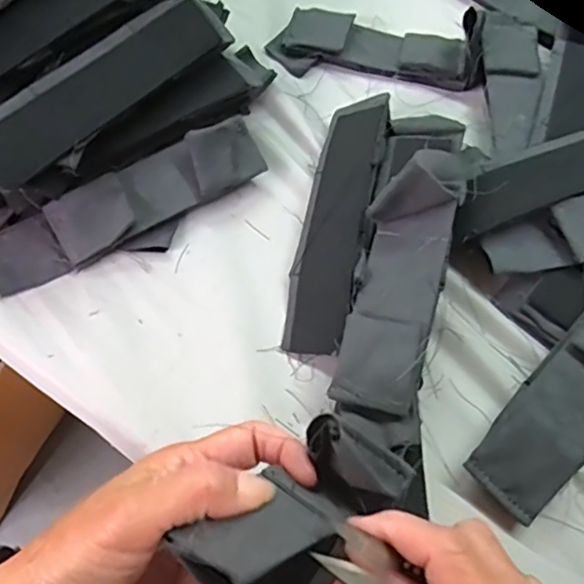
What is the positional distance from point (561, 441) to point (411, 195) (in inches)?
6.48

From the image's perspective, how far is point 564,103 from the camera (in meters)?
0.45

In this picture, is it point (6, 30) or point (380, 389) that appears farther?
point (6, 30)

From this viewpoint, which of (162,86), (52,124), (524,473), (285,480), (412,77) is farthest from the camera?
(412,77)

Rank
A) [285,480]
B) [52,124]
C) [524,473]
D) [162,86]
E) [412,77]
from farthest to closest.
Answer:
[412,77], [162,86], [52,124], [524,473], [285,480]

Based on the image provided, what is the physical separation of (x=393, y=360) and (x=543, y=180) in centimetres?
16.6

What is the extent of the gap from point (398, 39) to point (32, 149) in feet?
1.03

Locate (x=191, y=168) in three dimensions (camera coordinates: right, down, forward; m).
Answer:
(-0.070, -0.086, 0.421)

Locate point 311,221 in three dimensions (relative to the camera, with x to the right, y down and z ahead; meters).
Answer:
(0.013, -0.048, 0.409)

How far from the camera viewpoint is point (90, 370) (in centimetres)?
37.7

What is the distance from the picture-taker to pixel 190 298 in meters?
0.40

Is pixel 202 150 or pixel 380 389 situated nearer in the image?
pixel 380 389

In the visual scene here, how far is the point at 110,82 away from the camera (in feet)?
1.28

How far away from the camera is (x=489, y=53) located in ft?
1.55

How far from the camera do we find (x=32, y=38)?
1.249 feet

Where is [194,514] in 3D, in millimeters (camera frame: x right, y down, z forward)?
(-37, 84, 228)

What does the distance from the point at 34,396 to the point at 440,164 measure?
2.294 feet

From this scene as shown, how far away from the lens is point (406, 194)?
1.209 feet

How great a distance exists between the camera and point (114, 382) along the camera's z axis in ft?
1.23

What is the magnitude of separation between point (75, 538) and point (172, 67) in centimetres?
30.8

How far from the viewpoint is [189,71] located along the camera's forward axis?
0.42 metres

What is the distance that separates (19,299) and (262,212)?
0.17 metres
